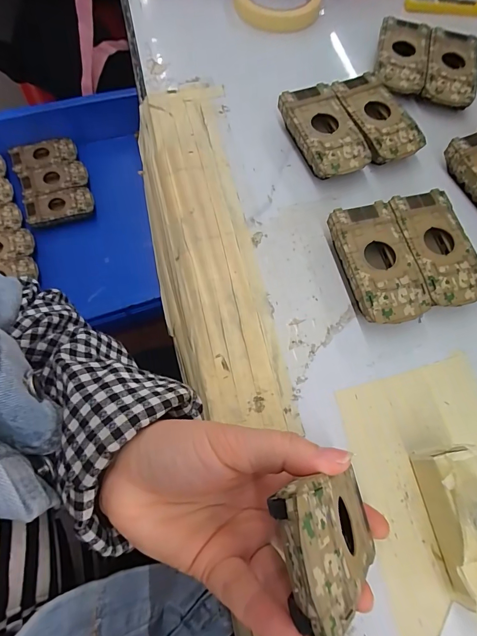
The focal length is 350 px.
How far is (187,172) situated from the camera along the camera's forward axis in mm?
310

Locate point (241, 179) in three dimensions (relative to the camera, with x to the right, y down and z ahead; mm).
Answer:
(4, -123, 315)

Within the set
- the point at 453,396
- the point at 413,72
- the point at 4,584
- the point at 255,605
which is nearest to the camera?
the point at 255,605

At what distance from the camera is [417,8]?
0.408 meters

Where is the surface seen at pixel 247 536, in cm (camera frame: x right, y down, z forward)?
(0.5, 11.1, 17.5)

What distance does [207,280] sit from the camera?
0.267 metres

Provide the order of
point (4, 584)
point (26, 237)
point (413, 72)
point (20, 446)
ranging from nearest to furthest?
point (4, 584) < point (20, 446) < point (413, 72) < point (26, 237)

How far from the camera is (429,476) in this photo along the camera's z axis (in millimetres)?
202

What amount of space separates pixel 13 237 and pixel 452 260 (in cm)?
57.9

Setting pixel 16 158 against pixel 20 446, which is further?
pixel 16 158

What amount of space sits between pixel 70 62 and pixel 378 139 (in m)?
0.701

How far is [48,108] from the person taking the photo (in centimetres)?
57.2

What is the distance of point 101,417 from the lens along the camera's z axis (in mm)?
183

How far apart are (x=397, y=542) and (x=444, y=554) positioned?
0.098ft

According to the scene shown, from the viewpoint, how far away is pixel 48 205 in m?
0.570

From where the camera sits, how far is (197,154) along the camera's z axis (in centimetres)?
31.7

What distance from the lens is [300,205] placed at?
1.007ft

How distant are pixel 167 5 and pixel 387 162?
35.5 centimetres

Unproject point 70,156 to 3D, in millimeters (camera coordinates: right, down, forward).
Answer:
(-272, -263, 599)

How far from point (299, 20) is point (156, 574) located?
556 millimetres

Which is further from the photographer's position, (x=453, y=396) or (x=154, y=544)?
(x=453, y=396)

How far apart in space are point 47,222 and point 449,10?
604 millimetres

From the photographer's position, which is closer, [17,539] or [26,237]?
[17,539]
